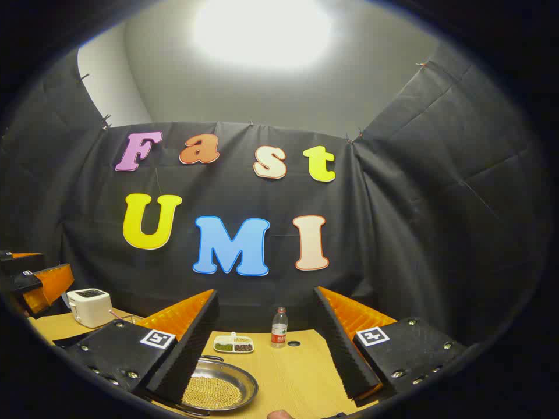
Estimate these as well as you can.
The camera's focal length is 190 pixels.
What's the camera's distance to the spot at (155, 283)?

~695 millimetres

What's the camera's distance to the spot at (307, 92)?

~1983 millimetres

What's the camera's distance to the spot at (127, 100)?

~1392 millimetres

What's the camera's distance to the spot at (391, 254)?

~704 millimetres

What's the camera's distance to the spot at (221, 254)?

~816 millimetres

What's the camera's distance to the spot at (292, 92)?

~2002 millimetres

